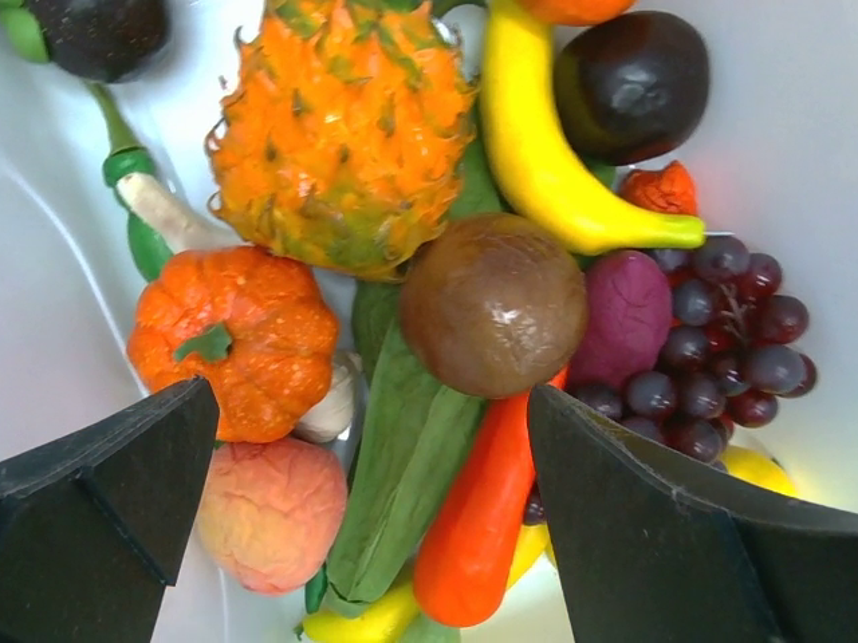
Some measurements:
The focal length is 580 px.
Please work out how wide the brown round fruit is. [mm] No need to be exact.

72 mm

What depth does the camera see the brown round fruit at, in mm? No need to be exact.

217 mm

What's the depth of the small orange pumpkin in this frame, in mm? No need to be exact.

211 mm

